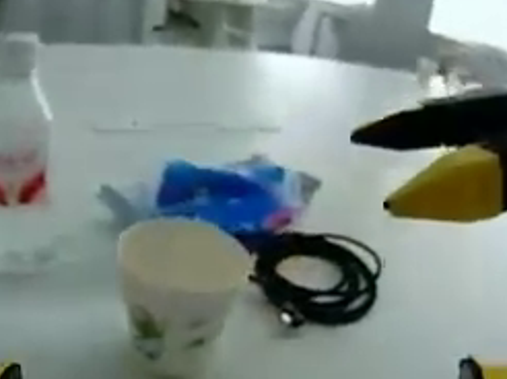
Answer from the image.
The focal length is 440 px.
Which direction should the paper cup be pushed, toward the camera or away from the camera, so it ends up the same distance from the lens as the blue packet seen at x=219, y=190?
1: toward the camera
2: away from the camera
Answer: 2: away from the camera
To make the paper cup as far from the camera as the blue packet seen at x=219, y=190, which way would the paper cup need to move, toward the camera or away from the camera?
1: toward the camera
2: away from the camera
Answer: 2: away from the camera
